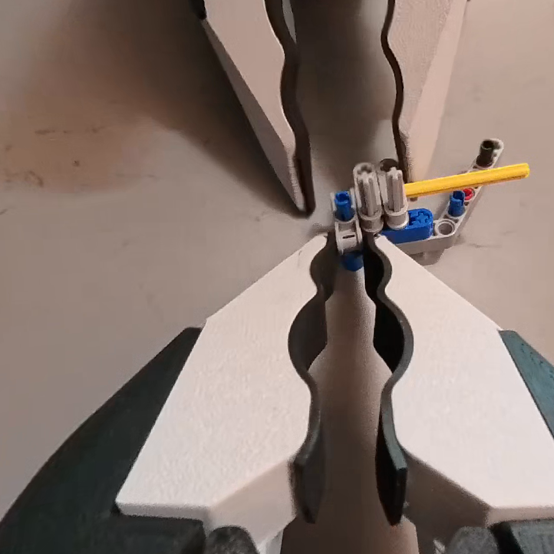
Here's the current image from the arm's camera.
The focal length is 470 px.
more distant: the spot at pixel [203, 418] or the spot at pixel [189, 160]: The spot at pixel [189, 160]
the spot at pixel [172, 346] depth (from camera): 9.4 cm
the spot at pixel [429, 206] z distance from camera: 17.1 cm
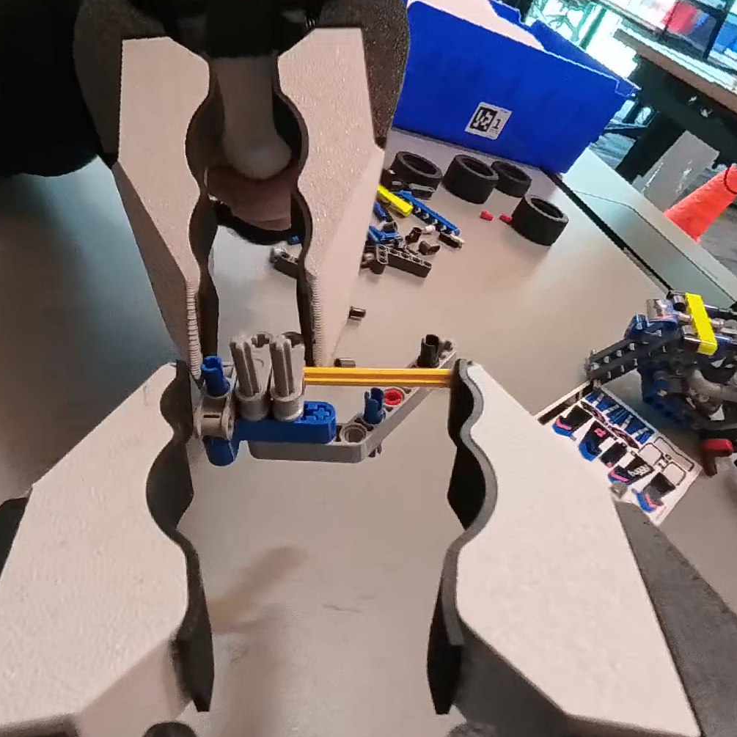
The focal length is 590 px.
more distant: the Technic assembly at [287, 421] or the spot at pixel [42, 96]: The spot at pixel [42, 96]
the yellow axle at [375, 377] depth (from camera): 14.4 cm
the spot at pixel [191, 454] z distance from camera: 21.3 cm
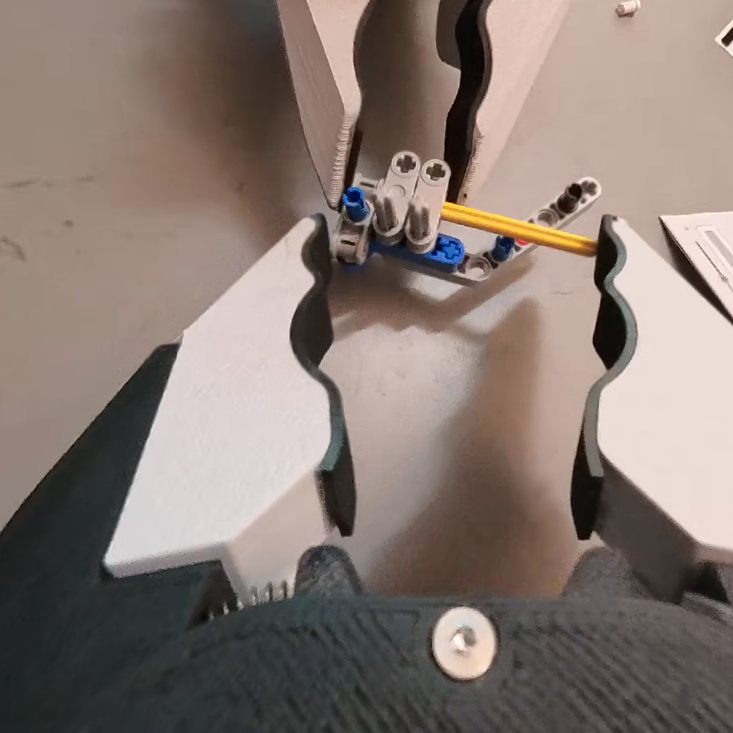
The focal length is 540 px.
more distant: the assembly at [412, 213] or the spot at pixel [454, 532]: The spot at pixel [454, 532]
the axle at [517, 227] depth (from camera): 12.8 cm
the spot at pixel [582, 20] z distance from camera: 20.1 cm
